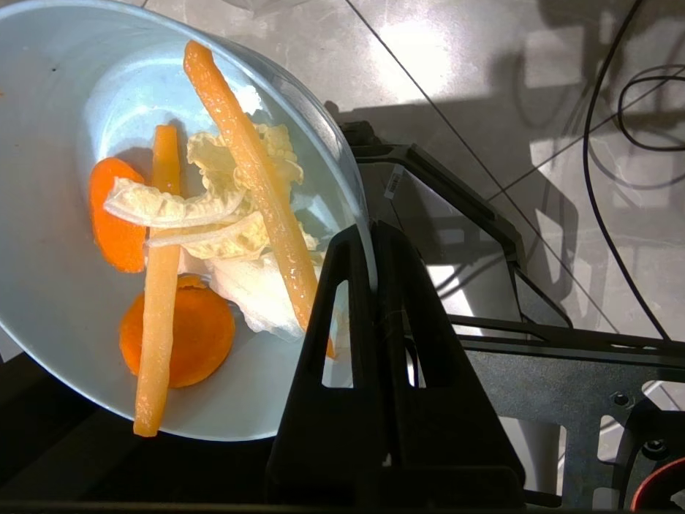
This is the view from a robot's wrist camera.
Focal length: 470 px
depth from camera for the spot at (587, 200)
71.8 cm
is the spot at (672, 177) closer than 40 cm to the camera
no
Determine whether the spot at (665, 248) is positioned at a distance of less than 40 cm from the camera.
no
